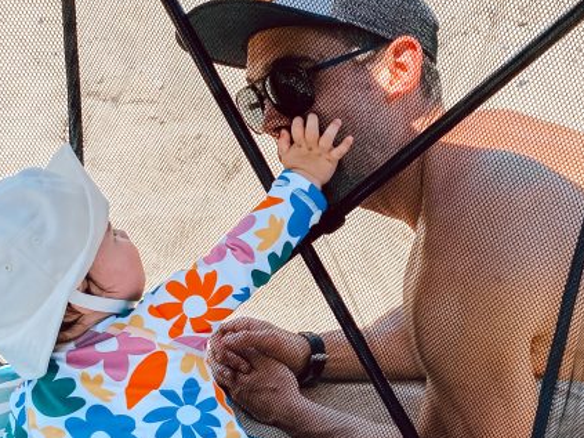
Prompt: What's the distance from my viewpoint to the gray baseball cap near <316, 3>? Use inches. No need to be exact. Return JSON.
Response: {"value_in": 68}

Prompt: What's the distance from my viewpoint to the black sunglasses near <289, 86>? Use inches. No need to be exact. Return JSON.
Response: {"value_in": 71}

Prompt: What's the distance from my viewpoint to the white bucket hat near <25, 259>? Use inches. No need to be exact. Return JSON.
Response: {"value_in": 66}

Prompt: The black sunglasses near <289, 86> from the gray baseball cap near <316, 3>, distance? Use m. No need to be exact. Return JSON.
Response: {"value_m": 0.10}

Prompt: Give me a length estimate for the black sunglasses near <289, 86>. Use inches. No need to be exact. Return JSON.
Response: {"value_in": 6}

